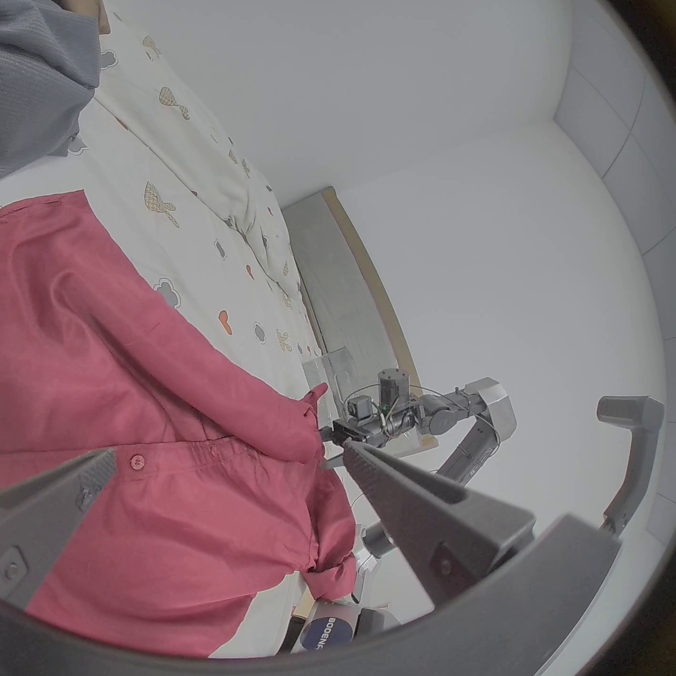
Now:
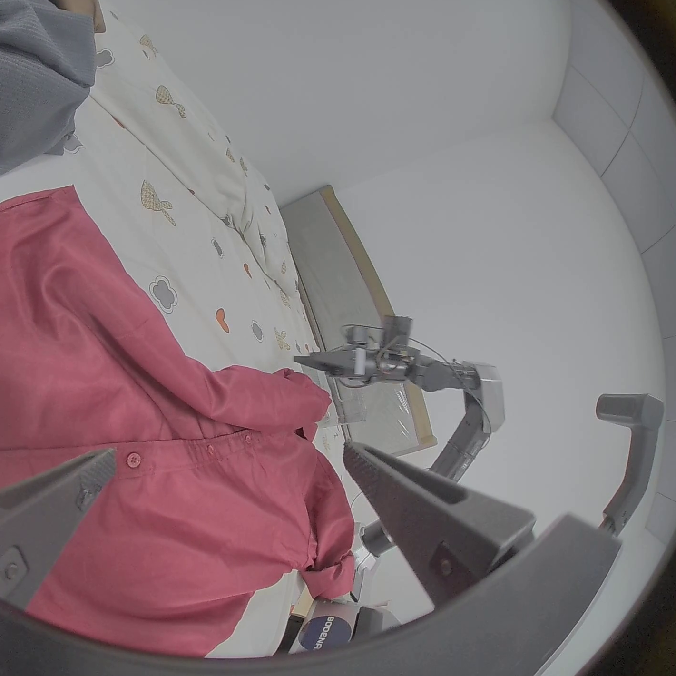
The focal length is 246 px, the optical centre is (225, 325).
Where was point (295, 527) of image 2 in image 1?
[296, 529]
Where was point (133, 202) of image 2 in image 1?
[137, 204]
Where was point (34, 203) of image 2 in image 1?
[43, 206]
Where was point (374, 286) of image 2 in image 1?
[376, 287]
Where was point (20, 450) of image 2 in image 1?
[26, 453]
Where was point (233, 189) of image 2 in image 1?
[236, 191]
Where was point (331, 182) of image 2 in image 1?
[333, 184]
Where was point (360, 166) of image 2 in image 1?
[362, 167]
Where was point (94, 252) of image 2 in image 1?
[99, 255]
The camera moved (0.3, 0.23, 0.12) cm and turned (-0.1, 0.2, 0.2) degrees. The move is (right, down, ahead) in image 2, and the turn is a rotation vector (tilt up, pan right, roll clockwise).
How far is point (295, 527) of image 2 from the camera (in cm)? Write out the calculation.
In image 1: (296, 529)
Lens distortion: too large to triangulate
Estimated depth ≈ 32.4 cm
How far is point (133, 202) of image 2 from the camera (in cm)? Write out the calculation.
In image 1: (137, 204)
Lens distortion: too large to triangulate
Estimated depth ≈ 30.5 cm
